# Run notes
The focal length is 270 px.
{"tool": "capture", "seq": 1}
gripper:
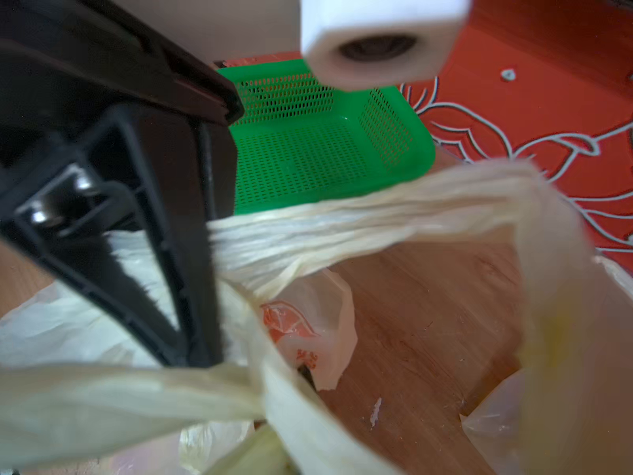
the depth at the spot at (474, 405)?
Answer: 330 millimeters
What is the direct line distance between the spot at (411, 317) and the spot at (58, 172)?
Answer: 377 millimeters
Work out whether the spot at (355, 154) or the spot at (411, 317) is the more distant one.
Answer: the spot at (355, 154)
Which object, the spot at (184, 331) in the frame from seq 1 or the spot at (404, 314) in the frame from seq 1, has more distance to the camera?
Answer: the spot at (404, 314) in the frame from seq 1
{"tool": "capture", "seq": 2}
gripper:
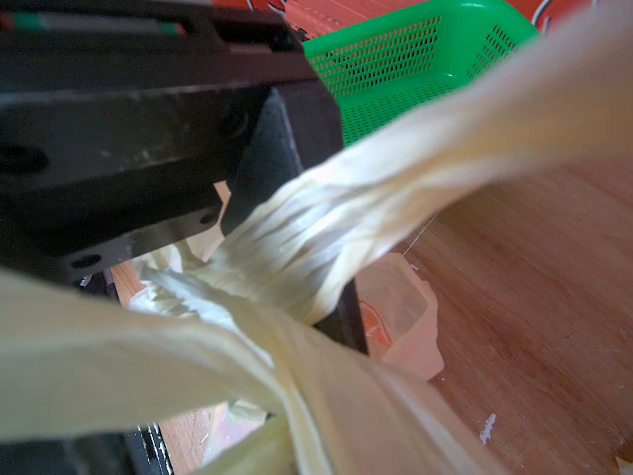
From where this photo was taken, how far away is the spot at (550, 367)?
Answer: 289 millimeters
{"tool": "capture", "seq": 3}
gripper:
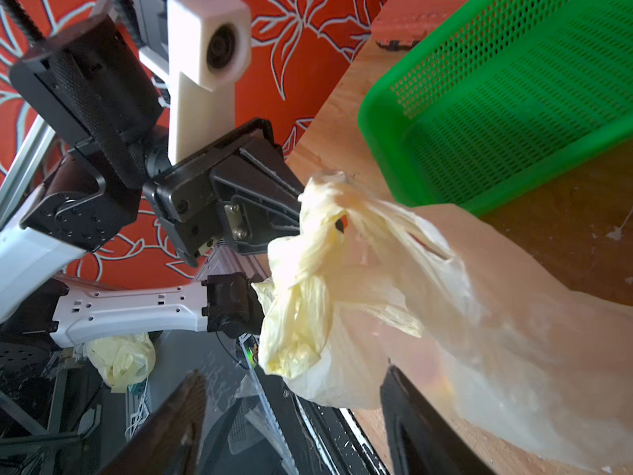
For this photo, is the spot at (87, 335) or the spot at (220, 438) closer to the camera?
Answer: the spot at (87, 335)
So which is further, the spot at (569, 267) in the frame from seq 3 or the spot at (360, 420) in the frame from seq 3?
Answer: the spot at (360, 420) in the frame from seq 3
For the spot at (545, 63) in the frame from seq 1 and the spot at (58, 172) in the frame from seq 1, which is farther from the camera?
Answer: the spot at (545, 63) in the frame from seq 1
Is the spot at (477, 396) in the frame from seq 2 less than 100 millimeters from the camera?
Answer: no
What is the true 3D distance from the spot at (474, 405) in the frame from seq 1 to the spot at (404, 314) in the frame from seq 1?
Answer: 116 millimeters
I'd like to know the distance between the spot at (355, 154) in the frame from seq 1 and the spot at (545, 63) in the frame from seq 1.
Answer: 282 millimeters
